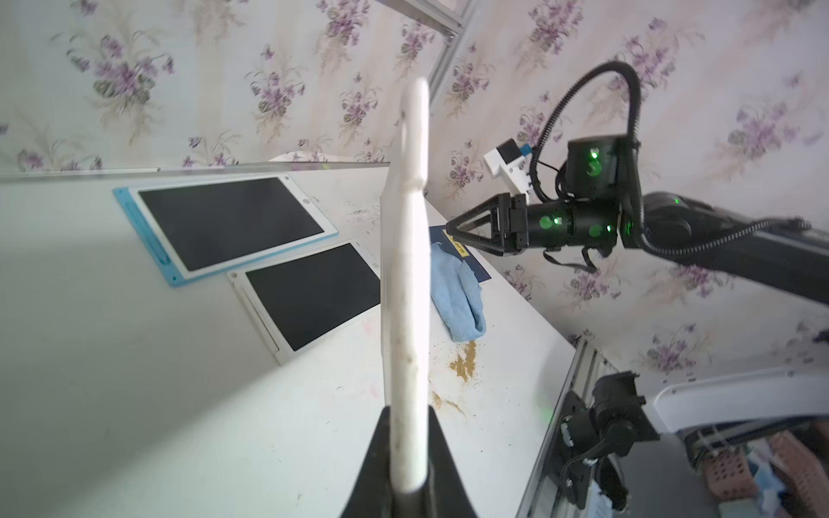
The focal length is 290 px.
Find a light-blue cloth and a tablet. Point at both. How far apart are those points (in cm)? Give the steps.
Light-blue cloth: at (456, 288), depth ~ 61.7 cm
Tablet: at (208, 225), depth ~ 45.9 cm
Offset in the image plane ~ 43.0 cm
Depth offset = 61.7 - 45.9 = 15.8 cm
Distance = sqrt(offset in the image plane**2 + depth offset**2) = sqrt(43.0**2 + 15.8**2) = 45.8 cm
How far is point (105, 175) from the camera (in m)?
0.444
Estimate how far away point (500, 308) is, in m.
0.679
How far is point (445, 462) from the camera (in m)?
0.070
